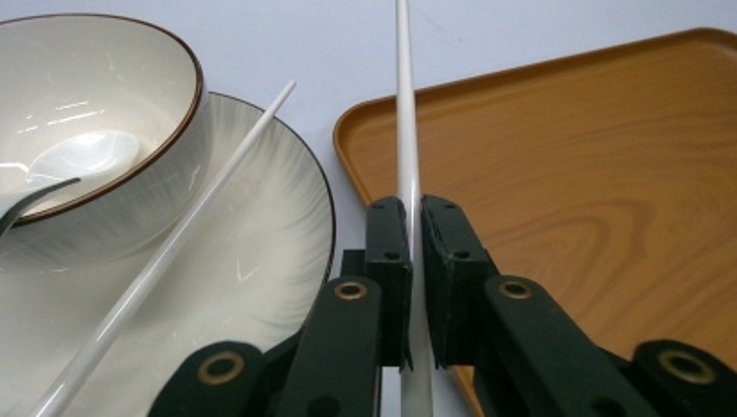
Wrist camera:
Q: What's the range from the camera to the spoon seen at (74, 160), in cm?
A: 17.5
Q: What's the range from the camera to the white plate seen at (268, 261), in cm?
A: 17.6
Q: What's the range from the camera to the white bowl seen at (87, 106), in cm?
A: 17.9
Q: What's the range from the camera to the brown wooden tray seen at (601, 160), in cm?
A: 23.9
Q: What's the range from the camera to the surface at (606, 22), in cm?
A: 35.3
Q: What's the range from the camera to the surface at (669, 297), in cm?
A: 18.7
